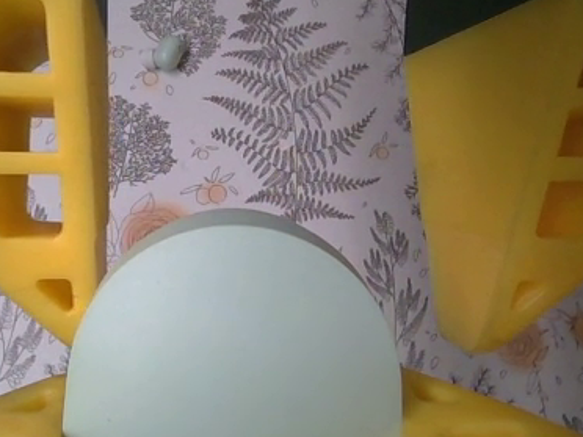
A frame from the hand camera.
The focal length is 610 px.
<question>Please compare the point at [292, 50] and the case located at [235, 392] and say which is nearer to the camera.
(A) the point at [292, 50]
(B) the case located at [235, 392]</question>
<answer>(B)</answer>
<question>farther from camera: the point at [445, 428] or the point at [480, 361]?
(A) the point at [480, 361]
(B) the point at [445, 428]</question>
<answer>(A)</answer>
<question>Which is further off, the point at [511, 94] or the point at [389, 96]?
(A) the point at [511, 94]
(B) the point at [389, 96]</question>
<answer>(B)</answer>
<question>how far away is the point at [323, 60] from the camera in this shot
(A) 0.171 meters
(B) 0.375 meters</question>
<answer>(B)</answer>
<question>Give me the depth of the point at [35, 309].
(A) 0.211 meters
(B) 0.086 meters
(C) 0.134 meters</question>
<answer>(B)</answer>
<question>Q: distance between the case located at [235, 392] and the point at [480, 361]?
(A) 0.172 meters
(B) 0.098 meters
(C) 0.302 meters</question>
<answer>(C)</answer>
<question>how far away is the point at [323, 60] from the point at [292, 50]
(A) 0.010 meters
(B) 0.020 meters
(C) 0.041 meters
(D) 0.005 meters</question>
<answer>(B)</answer>
